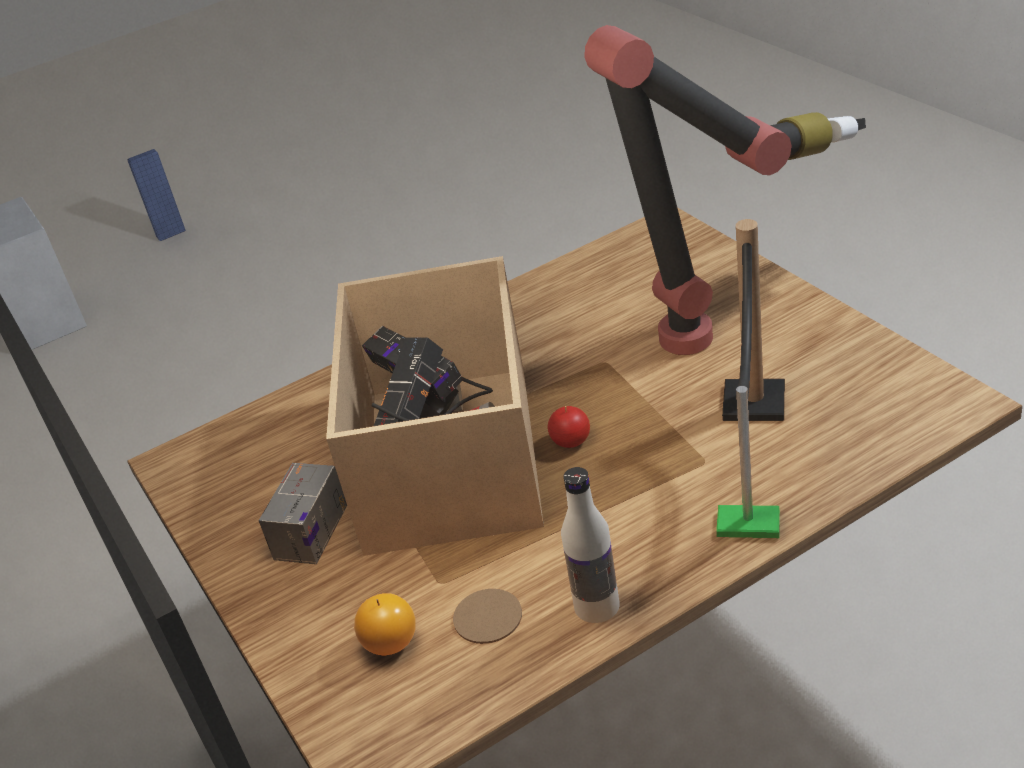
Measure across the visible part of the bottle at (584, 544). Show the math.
Actual size: about 5.9 cm
Endpoints: (563, 548), (610, 540)
Size in pixels = sqrt((610 - 563)^2 + (548 - 540)^2) = 48 px
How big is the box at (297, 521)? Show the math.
Actual size: about 15.2 cm
Endpoints: (278, 560), (327, 465)
Size in pixels = sqrt((327 - 278)^2 + (560 - 465)^2) = 107 px
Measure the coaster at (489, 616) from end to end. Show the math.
Actual size: about 9.1 cm
Endpoints: (453, 616), (521, 616)
Size in pixels = 521 - 453 = 68 px
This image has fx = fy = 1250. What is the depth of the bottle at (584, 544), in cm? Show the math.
Depth = focal length * actual size / size in pixels = 1250 * 5.9 / 48 = 153.6 cm
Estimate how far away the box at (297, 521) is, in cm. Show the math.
Depth = focal length * actual size / size in pixels = 1250 * 15.2 / 107 = 177.6 cm
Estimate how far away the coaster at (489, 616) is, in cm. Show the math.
Depth = focal length * actual size / size in pixels = 1250 * 9.1 / 68 = 167.3 cm
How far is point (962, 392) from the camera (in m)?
1.856
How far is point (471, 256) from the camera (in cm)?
369.0
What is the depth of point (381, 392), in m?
2.063
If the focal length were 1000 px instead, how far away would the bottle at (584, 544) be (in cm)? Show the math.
Depth = focal length * actual size / size in pixels = 1000 * 5.9 / 48 = 122.9 cm
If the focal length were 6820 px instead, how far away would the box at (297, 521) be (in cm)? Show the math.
Depth = focal length * actual size / size in pixels = 6820 * 15.2 / 107 = 968.8 cm
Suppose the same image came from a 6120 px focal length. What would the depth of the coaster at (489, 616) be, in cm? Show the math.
Depth = focal length * actual size / size in pixels = 6120 * 9.1 / 68 = 819.0 cm
